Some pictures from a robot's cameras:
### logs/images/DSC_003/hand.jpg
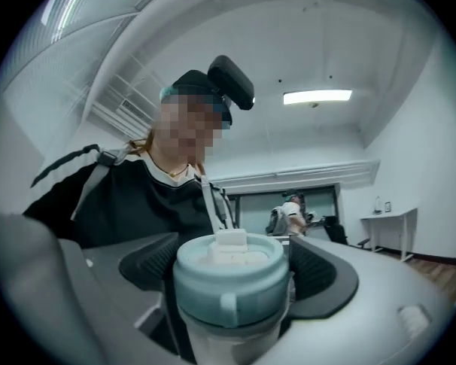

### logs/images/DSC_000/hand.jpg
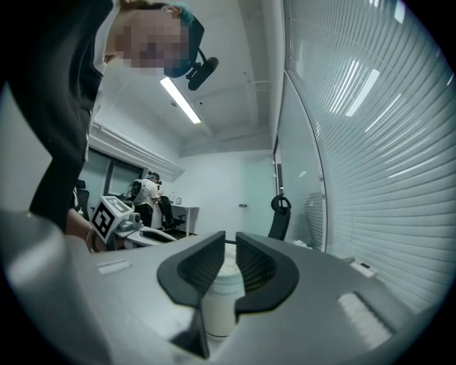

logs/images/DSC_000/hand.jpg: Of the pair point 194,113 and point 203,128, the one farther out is point 203,128.
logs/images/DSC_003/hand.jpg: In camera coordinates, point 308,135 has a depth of 2.5 m.
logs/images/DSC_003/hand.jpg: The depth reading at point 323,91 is 1.1 m.
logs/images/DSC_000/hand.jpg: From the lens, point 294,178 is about 1.1 m away.
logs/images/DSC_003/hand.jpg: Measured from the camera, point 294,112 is 2.2 m away.
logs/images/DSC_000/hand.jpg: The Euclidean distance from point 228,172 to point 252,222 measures 1.4 m.
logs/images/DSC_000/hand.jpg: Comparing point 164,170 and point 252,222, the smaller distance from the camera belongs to point 252,222.
